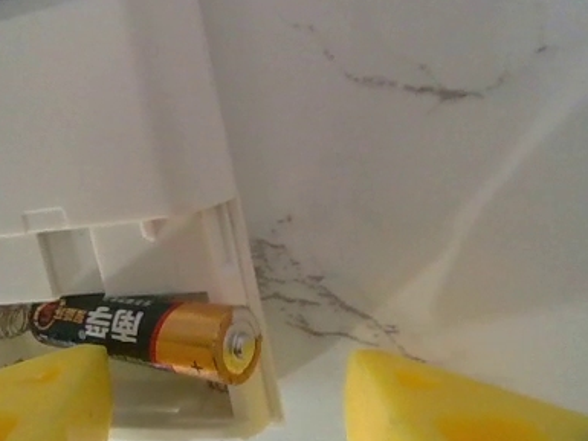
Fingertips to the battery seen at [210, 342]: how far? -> The gap from the gripper tips to the battery is around 1.3 centimetres.
